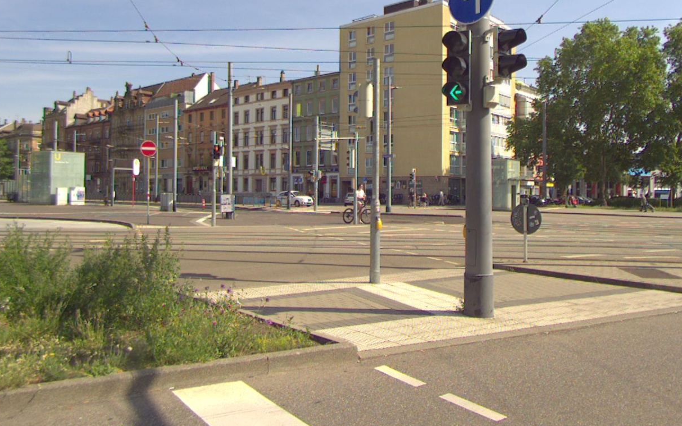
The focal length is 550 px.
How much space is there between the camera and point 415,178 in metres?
66.0

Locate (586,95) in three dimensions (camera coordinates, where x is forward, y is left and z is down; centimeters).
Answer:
(6141, -2719, -1258)

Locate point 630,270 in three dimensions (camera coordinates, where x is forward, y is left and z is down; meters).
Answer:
(9.42, -4.83, 0.92)

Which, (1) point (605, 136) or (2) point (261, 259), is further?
(1) point (605, 136)

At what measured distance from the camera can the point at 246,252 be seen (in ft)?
40.4

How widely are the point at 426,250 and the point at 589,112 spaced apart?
5822cm

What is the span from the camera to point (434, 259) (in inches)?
466

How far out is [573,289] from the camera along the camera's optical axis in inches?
320

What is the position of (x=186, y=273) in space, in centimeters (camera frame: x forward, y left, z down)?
(960, 267, 99)

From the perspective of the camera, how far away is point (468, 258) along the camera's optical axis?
6.42 metres

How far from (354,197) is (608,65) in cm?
4034

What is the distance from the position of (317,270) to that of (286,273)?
0.56 metres

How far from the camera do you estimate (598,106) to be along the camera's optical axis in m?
58.0

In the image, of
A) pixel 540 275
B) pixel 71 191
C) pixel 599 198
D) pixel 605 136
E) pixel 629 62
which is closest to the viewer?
pixel 540 275

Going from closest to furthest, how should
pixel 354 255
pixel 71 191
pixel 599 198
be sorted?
pixel 354 255 < pixel 71 191 < pixel 599 198

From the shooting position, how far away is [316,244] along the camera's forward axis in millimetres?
13964

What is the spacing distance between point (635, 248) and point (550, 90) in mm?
55751

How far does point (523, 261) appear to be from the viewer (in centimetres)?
1050

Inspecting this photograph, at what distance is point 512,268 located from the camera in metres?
10.3

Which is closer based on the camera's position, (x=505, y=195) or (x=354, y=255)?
(x=354, y=255)

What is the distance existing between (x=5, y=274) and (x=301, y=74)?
7332 centimetres

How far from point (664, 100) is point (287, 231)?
52256 millimetres

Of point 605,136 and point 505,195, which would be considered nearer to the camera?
point 505,195
